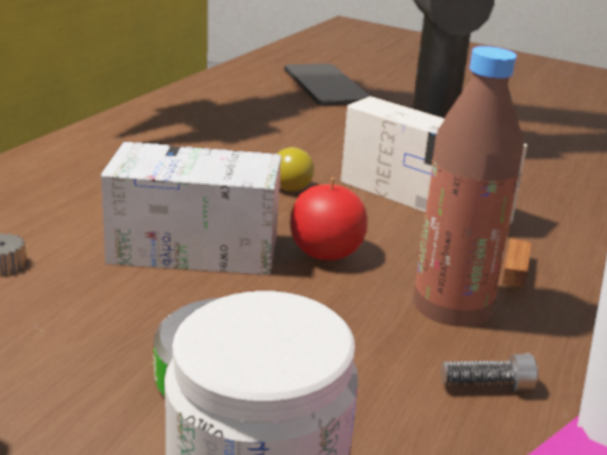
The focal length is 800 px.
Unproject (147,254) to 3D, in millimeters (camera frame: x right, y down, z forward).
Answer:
(-120, 20, 652)

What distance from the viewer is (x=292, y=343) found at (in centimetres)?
35.1

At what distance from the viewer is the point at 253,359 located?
1.118 feet

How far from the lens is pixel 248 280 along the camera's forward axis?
647 mm

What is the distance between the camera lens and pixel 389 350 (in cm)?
57.3

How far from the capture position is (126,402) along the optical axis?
1.694ft

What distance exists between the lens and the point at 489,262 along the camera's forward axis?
0.580 meters

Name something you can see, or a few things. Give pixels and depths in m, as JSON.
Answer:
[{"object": "gear", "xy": [0, 255], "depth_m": 0.629}, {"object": "box", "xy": [191, 209], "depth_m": 0.631}, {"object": "bottle", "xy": [471, 196], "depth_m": 0.551}]

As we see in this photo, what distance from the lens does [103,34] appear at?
1.365 m

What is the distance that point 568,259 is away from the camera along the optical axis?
0.703 metres

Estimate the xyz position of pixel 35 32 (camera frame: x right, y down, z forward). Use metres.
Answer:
(-0.392, -0.290, 1.232)
